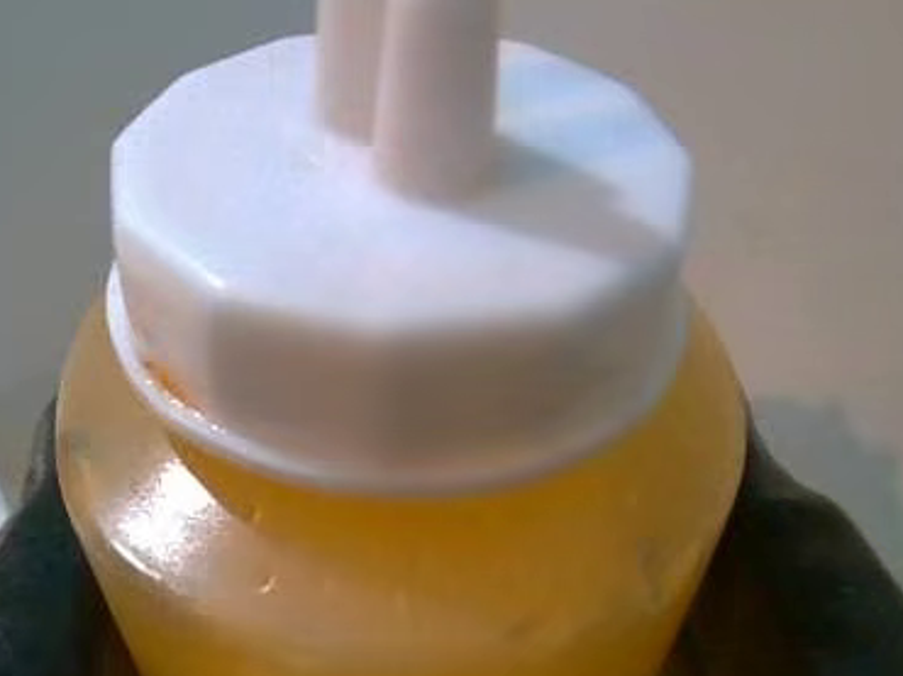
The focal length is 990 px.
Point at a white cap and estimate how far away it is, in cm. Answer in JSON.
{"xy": [294, 262], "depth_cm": 5.5}
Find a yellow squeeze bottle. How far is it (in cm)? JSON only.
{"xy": [403, 401], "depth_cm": 5.5}
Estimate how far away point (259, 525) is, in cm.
6.0
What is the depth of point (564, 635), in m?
0.06
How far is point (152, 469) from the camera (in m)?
0.06
